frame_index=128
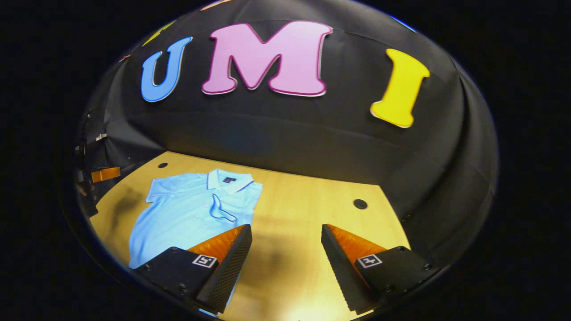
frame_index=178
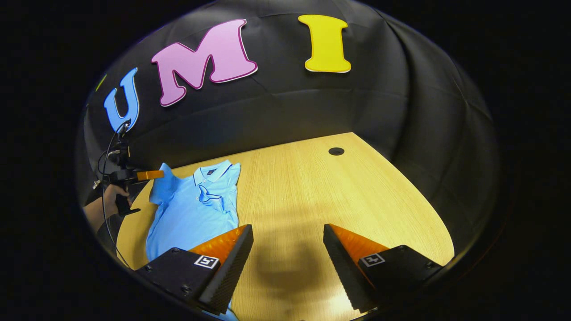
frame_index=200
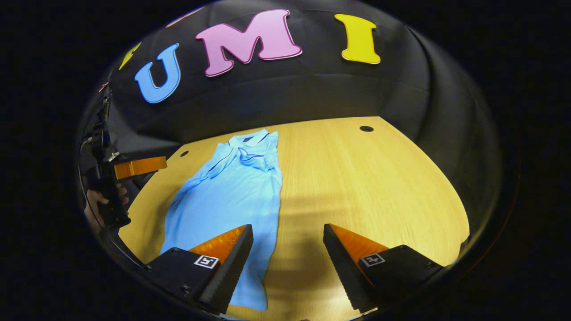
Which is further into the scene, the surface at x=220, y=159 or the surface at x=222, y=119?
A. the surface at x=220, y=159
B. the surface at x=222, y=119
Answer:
B. the surface at x=222, y=119
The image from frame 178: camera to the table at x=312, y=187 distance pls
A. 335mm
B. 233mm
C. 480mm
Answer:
A. 335mm
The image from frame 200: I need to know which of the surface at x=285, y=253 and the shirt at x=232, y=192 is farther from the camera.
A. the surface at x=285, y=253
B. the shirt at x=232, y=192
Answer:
B. the shirt at x=232, y=192
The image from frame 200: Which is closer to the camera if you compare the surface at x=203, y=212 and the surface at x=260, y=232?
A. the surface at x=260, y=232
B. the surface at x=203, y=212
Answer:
A. the surface at x=260, y=232
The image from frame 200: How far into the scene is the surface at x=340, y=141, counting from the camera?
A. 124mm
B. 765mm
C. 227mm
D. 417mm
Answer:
D. 417mm
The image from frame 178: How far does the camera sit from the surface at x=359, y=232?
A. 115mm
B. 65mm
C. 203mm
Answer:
C. 203mm
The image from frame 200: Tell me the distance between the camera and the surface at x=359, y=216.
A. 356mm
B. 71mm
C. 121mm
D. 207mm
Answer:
D. 207mm
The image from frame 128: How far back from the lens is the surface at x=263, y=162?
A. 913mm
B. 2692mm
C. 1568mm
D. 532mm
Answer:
D. 532mm
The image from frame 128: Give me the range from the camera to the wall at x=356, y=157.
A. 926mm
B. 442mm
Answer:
B. 442mm
